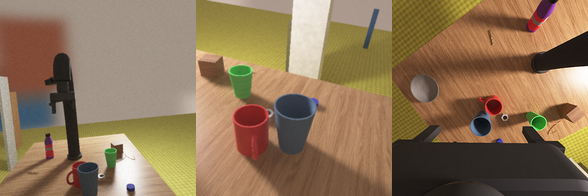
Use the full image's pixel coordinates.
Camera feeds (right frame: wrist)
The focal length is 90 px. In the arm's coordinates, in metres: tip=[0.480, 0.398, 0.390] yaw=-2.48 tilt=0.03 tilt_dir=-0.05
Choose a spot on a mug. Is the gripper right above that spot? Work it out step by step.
Mug: pixel (492, 105)
Where the gripper would land: (488, 93)
Gap right in the picture ≈ 0.016 m
Gap up in the picture ≈ -0.056 m
Picture right, in the arm's axes = (cos(yaw), sin(yaw)) = (cos(-2.48), sin(-2.48)) = (-0.789, -0.614)
Picture up, in the arm's axes = (-sin(yaw), cos(yaw)) = (0.614, -0.789)
Move = gap right * picture right + gap up * picture up = 0.016 * (-0.789, -0.614) + (-0.056) * (0.614, -0.789) = (-0.047, 0.034) m
New position = tip + move = (0.480, 0.398) + (-0.047, 0.034) = (0.433, 0.432) m
Length of the move = sqrt((-0.047)^2 + 0.034^2) = 0.058 m
Lined up (within 0.02 m)? 0.058 >= 0.02, so no
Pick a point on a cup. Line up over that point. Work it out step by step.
Cup: pixel (481, 124)
Where the gripper would land: (488, 93)
Gap right in the picture ≈ -0.034 m
Gap up in the picture ≈ -0.143 m
Picture right, in the arm's axes = (cos(yaw), sin(yaw)) = (cos(-2.48), sin(-2.48)) = (-0.789, -0.614)
Picture up, in the arm's axes = (-sin(yaw), cos(yaw)) = (0.614, -0.789)
Move = gap right * picture right + gap up * picture up = -0.034 * (-0.789, -0.614) + (-0.143) * (0.614, -0.789) = (-0.061, 0.134) m
New position = tip + move = (0.480, 0.398) + (-0.061, 0.134) = (0.419, 0.532) m
Length of the move = sqrt((-0.061)^2 + 0.134^2) = 0.147 m
Lined up before the move (within 0.02 m)? 0.147 >= 0.02, so no
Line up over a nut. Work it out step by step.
Nut: pixel (505, 118)
Where the gripper would land: (488, 93)
Gap right in the picture ≈ 0.084 m
Gap up in the picture ≈ -0.123 m
Picture right, in the arm's axes = (cos(yaw), sin(yaw)) = (cos(-2.48), sin(-2.48)) = (-0.789, -0.614)
Picture up, in the arm's axes = (-sin(yaw), cos(yaw)) = (0.614, -0.789)
Move = gap right * picture right + gap up * picture up = 0.084 * (-0.789, -0.614) + (-0.123) * (0.614, -0.789) = (-0.142, 0.045) m
New position = tip + move = (0.480, 0.398) + (-0.142, 0.045) = (0.338, 0.443) m
Length of the move = sqrt((-0.142)^2 + 0.045^2) = 0.149 m
Lined up before the move (within 0.02 m)? 0.149 >= 0.02, so no
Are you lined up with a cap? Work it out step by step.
Cap: pixel (499, 140)
Where the gripper would land: (488, 93)
Gap right in the picture ≈ 0.057 m
Gap up in the picture ≈ -0.243 m
Picture right, in the arm's axes = (cos(yaw), sin(yaw)) = (cos(-2.48), sin(-2.48)) = (-0.789, -0.614)
Picture up, in the arm's axes = (-sin(yaw), cos(yaw)) = (0.614, -0.789)
Move = gap right * picture right + gap up * picture up = 0.057 * (-0.789, -0.614) + (-0.243) * (0.614, -0.789) = (-0.194, 0.157) m
New position = tip + move = (0.480, 0.398) + (-0.194, 0.157) = (0.286, 0.555) m
Length of the move = sqrt((-0.194)^2 + 0.157^2) = 0.250 m
Lined up (within 0.02 m)? 0.250 >= 0.02, so no
